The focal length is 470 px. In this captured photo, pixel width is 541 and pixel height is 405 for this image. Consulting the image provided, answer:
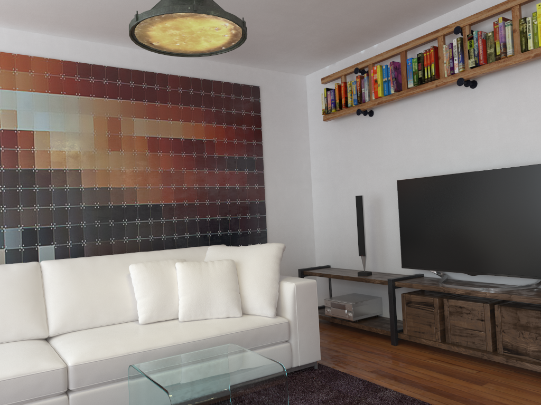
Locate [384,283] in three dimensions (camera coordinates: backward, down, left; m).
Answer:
(-3.68, 0.64, -0.89)

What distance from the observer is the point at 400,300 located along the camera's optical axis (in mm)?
3993

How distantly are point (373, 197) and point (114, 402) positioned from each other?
275cm

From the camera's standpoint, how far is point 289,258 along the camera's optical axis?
4.73 m

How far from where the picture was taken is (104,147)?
3.76 meters

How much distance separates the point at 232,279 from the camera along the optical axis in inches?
118

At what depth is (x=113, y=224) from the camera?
377 cm

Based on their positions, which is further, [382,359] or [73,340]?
[382,359]

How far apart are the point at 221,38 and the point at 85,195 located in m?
1.92

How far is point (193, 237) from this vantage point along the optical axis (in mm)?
4152

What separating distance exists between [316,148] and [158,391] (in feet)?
10.2

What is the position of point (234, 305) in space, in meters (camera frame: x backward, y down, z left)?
(-2.91, 0.64, 0.22)

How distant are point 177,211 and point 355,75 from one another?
81.2 inches

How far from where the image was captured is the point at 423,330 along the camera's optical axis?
338 cm

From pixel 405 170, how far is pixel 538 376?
178cm

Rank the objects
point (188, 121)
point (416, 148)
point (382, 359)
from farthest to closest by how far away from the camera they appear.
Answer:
point (188, 121)
point (416, 148)
point (382, 359)

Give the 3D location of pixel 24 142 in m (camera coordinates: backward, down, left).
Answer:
(-3.45, -0.45, 1.81)

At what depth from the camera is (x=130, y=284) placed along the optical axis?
9.84ft

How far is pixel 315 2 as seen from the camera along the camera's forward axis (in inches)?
129

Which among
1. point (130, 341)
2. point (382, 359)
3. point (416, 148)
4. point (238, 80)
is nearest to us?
point (130, 341)

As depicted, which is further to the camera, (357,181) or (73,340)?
(357,181)

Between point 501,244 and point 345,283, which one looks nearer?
point 501,244

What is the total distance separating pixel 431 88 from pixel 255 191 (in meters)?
1.86
